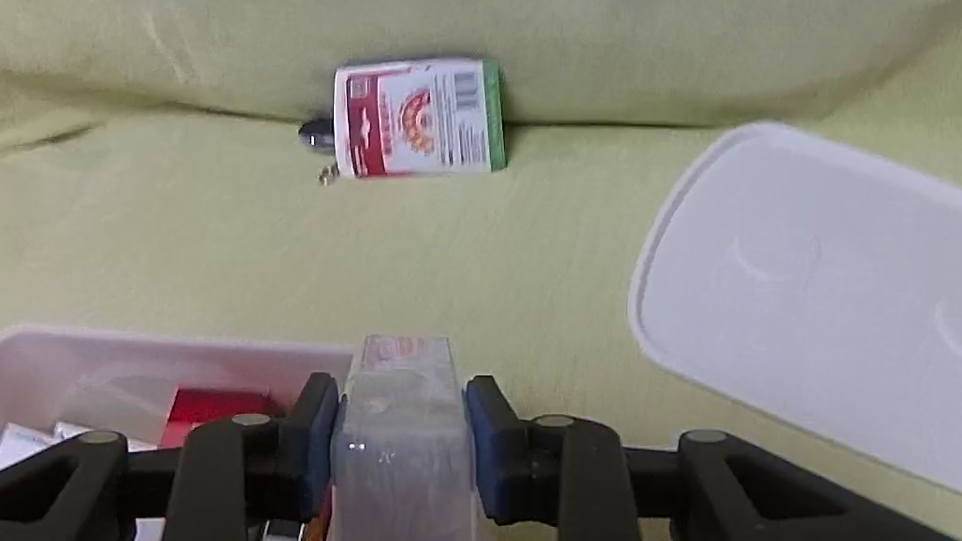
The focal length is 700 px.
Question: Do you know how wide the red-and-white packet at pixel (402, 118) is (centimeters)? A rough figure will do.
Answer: ~8 cm

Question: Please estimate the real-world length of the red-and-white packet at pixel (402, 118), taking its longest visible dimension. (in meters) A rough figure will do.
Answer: ~0.13 m

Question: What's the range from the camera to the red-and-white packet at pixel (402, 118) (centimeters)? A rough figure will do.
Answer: ~51 cm

